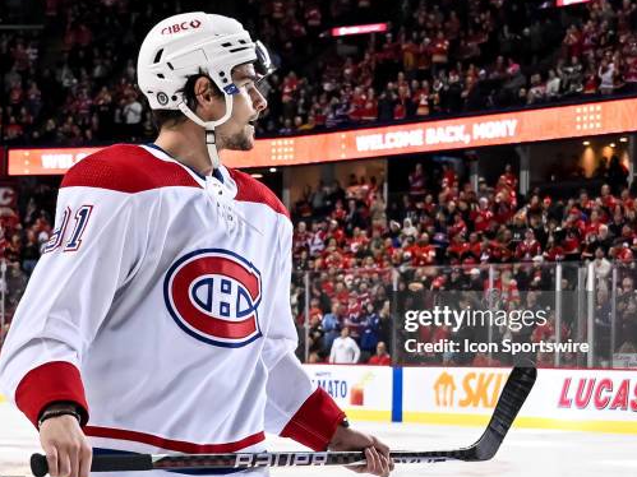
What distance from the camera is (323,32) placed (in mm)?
28386

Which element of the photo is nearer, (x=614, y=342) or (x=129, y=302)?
(x=129, y=302)

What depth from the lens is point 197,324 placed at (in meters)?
2.45

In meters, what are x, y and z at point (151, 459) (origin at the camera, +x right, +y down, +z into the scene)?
(-0.27, 0.36, 2.33)

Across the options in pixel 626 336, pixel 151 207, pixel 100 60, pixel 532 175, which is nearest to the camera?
pixel 151 207

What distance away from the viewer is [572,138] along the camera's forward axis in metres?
21.3

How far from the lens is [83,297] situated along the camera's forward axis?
2.30 meters

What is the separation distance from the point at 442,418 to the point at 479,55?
10.0 metres

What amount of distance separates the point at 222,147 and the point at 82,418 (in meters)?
0.65

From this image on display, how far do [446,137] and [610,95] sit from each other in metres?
3.28

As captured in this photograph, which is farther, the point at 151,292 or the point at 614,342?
the point at 614,342

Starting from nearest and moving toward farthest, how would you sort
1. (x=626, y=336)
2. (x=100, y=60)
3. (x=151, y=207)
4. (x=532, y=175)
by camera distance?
1. (x=151, y=207)
2. (x=626, y=336)
3. (x=532, y=175)
4. (x=100, y=60)

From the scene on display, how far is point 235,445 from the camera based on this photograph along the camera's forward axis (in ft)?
8.29

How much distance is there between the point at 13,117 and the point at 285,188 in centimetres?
587

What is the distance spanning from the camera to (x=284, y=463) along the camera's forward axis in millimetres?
2601

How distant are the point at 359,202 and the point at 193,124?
2120cm

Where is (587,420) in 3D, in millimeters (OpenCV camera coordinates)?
(2701, 1824, 14338)

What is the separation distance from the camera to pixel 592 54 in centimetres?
2137

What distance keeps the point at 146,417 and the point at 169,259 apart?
0.89ft

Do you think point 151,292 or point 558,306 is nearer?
point 151,292

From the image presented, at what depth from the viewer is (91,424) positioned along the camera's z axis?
2.43m

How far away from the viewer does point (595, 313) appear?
13.6 meters

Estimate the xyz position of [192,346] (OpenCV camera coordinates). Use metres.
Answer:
(-0.22, 0.18, 2.45)
